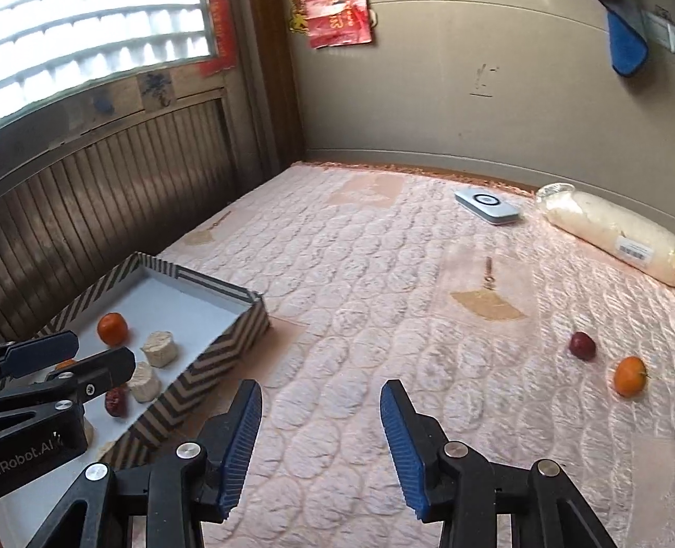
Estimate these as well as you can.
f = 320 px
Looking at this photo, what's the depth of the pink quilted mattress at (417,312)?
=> 27.6 cm
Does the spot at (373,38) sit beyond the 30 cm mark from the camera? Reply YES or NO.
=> YES
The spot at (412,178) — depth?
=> 54.8 cm
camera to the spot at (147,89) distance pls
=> 42.3 cm
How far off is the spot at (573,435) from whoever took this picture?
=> 15.9 cm
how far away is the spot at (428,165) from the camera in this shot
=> 74.1 cm
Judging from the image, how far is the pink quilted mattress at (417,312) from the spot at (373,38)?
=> 68.1 cm
